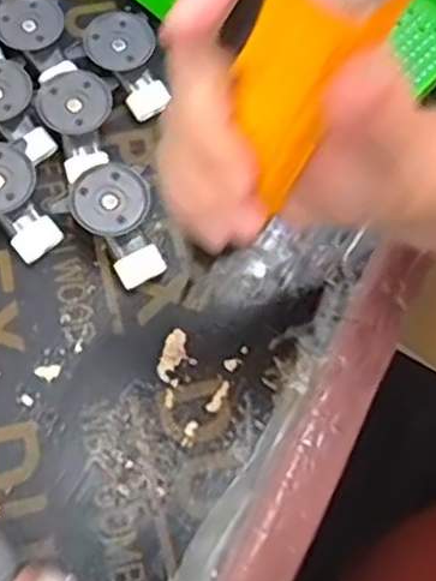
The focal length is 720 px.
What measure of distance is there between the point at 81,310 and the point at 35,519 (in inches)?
4.13

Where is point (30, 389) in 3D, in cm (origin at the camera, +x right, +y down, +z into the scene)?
(-9.8, 5.1, 37.6)

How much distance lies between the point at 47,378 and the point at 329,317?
15.5 centimetres

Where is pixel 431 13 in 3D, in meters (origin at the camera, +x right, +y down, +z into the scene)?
(0.142, -0.185, 0.482)

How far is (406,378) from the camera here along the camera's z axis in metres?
0.568

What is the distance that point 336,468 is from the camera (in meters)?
0.380

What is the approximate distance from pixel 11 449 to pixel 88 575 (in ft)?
0.222

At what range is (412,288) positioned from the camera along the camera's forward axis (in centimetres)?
41.5

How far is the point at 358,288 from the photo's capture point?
41.1 centimetres

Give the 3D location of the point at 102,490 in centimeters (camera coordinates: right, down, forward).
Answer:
(-5.7, 9.5, 36.5)

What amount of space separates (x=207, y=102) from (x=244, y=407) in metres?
0.206

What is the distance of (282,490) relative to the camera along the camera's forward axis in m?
0.368

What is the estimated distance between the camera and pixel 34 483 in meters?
0.361

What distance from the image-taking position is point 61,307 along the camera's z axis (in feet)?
1.287

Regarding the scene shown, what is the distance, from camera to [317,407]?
0.383 meters

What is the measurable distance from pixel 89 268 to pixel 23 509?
0.127m

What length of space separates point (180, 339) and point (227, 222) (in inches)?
6.37

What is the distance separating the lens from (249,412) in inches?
15.28
